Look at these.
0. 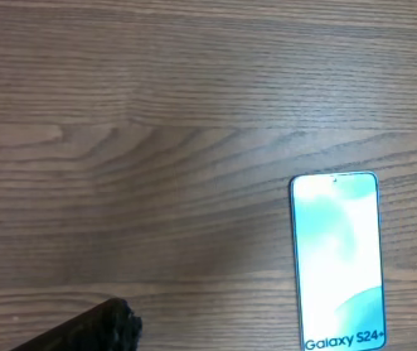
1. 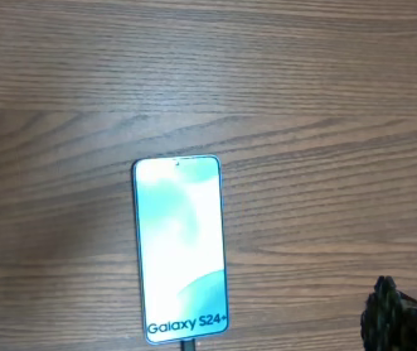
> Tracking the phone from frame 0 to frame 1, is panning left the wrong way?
no
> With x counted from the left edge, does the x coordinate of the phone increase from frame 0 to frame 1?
no
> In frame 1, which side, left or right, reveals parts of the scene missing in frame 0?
right
